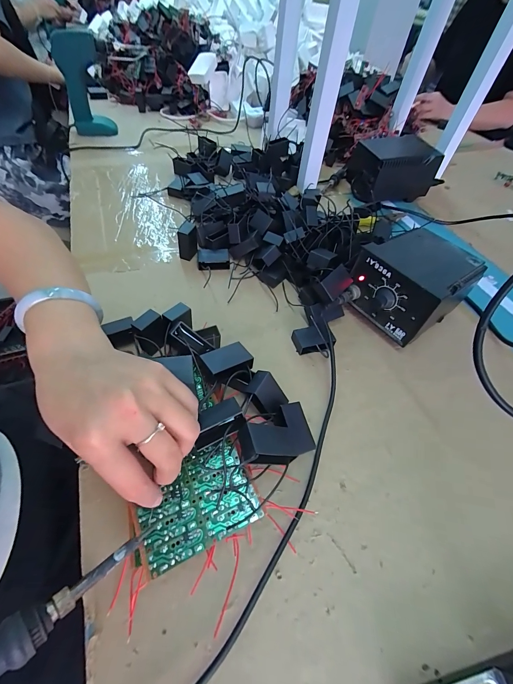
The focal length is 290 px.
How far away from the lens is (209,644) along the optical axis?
20.2 cm

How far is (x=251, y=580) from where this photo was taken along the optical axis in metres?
0.226

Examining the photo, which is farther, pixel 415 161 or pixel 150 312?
pixel 415 161

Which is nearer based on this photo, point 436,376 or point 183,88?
point 436,376

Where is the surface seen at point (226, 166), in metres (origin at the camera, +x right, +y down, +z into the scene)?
(-0.064, -0.378, 0.618)

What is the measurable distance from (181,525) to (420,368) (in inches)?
12.53

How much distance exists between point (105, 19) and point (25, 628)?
6.828ft

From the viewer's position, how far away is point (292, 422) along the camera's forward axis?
0.274 m

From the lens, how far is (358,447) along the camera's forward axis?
0.967 ft

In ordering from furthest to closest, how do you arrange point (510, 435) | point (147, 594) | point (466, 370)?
point (466, 370) → point (510, 435) → point (147, 594)

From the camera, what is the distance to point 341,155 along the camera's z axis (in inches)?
27.59

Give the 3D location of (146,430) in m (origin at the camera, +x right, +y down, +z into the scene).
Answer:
(-0.068, 0.055, 0.177)

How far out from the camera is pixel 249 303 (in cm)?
40.8

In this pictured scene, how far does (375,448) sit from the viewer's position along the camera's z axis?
297mm

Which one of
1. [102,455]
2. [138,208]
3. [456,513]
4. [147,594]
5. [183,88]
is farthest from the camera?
[183,88]

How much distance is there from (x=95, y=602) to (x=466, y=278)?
18.81 inches

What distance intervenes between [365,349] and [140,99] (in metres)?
0.964

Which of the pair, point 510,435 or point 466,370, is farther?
point 466,370

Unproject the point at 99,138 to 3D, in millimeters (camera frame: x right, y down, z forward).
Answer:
(-374, -485, 684)

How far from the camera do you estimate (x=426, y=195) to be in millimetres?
636

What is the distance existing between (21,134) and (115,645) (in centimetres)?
119.2

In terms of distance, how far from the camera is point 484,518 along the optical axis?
0.265 meters

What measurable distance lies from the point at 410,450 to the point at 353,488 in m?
0.079
